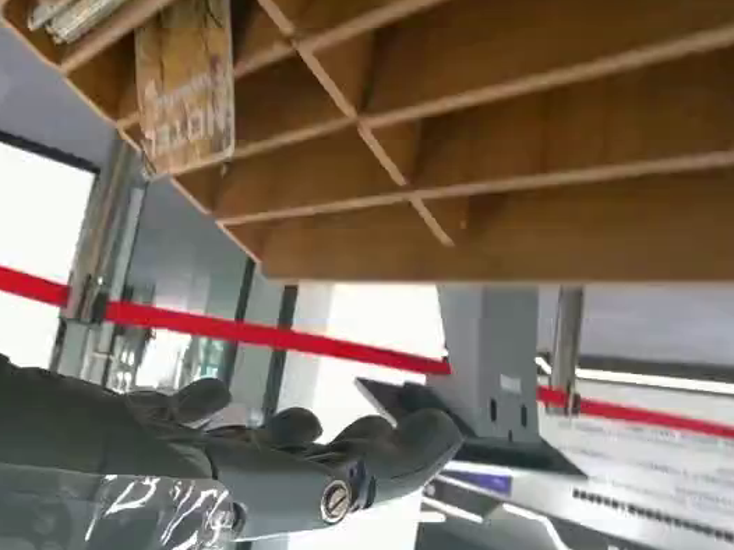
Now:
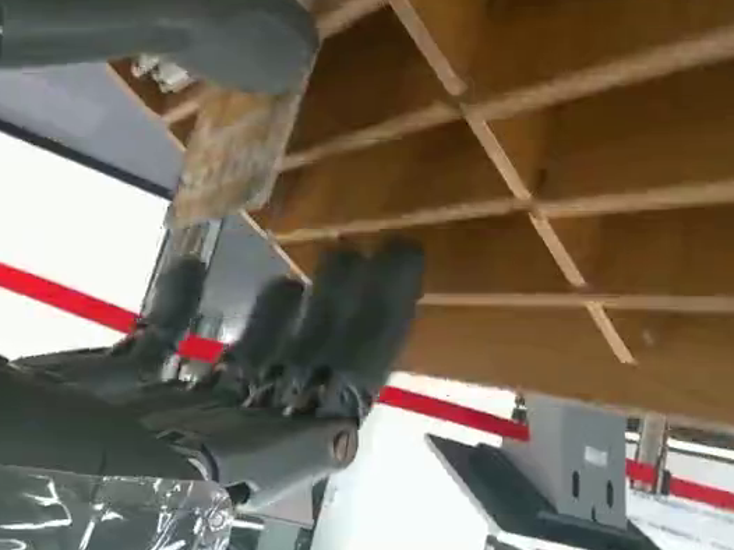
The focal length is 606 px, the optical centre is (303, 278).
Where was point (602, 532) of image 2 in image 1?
[520, 451]
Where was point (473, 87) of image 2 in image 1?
[300, 26]
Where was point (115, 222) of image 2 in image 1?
[32, 197]
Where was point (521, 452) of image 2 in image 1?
[443, 387]
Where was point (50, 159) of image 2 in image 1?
out of view
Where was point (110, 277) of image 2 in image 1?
[33, 254]
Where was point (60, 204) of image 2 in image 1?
out of view
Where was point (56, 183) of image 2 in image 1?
out of view
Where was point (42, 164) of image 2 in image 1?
out of view
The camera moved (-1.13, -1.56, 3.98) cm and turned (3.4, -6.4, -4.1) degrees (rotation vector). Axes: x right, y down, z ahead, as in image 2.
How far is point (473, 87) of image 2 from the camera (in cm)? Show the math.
Match in image 1: (300, 26)
Lens distortion: small
Corrected for the turn = (300, 26) rotated by (-3.4, 6.4, 4.1) degrees = (384, 68)
Parallax in x = 384 − 473 = -89 px
Pixels from centre = 384 − 303 = 81 px
Depth = (focal length × move right − pixels from centre × move ahead) / parallax = (606 × (-1.13) − 81 × 3.98) / (-89) = (-684.78 − 322.38) / (-89) = -1007.16 / (-89) = 11.3 cm
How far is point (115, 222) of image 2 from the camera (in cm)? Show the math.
Match in image 1: (32, 197)
Lens distortion: small
Corrected for the turn = (32, 197) rotated by (-3.4, 6.4, 4.1) degrees = (116, 220)
Parallax in y = 220 − 222 = -2 px, too small to triangulate
Depth ≈ 285.6 cm
